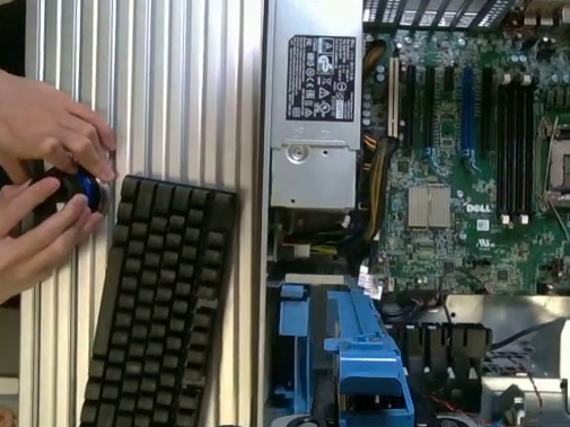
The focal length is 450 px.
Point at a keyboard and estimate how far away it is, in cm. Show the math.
Pixel: (168, 259)
Opposite edges: (95, 328), (210, 348)
Span in the image = sqrt((210 - 95)^2 + (348 - 328)^2) = 117 px
Real span ≈ 12.1 cm
Depth = focal length * real span / span in the image = 450 * 12.1 / 117 = 46.5 cm
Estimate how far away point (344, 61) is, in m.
0.33
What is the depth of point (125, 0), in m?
0.49
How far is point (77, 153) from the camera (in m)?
0.45
